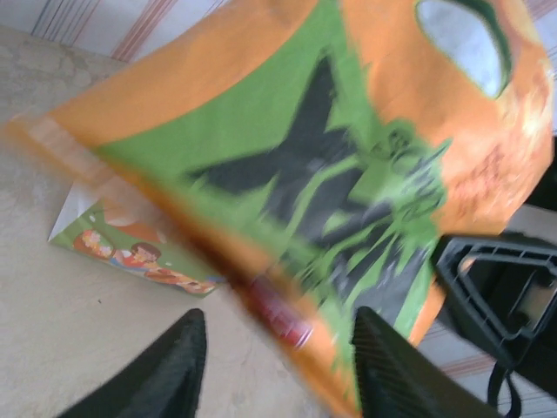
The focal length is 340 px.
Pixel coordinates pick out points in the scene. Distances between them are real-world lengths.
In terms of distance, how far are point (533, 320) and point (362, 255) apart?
0.12 meters

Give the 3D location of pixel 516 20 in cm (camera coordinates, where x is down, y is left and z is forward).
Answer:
(-6.3, -8.2, 11.4)

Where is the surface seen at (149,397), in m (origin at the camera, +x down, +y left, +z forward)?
(0.035, 0.023, 0.062)

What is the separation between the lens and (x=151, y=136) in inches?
3.08

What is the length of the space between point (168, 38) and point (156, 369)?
2.177 ft

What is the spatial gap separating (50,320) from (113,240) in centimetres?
9.4

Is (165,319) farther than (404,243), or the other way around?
(165,319)

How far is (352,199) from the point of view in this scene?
97 mm

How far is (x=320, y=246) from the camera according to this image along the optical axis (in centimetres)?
9.7

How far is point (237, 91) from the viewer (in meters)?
0.08

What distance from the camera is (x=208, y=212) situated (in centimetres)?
8.2

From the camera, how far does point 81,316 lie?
0.35 meters

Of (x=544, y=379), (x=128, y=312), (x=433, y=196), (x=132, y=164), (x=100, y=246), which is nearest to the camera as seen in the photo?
(x=132, y=164)

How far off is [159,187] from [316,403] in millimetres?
592

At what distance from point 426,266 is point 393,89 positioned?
7.8cm

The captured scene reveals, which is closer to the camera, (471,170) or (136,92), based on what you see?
(136,92)

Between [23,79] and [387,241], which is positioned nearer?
[387,241]

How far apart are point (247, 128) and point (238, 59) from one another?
0.056 feet

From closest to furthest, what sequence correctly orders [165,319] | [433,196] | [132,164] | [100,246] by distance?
[132,164], [433,196], [100,246], [165,319]

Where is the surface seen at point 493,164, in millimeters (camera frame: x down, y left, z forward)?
(-16, -81, 125)

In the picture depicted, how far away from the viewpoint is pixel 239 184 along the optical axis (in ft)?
0.28

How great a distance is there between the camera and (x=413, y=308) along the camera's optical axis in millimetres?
138

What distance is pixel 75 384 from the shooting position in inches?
12.51
